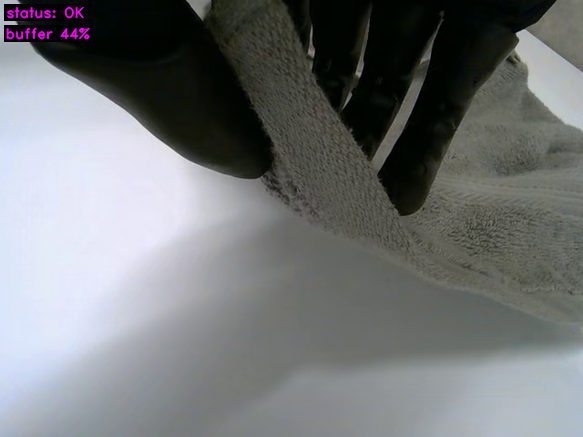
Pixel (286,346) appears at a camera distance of 7.3 inches.
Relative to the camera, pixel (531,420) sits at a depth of 7.6 inches.
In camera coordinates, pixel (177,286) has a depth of 7.6 inches.
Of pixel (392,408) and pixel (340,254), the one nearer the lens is pixel (392,408).
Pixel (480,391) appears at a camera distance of 7.6 inches.
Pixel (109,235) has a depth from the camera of 7.9 inches.
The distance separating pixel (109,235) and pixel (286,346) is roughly 4.5 inches.
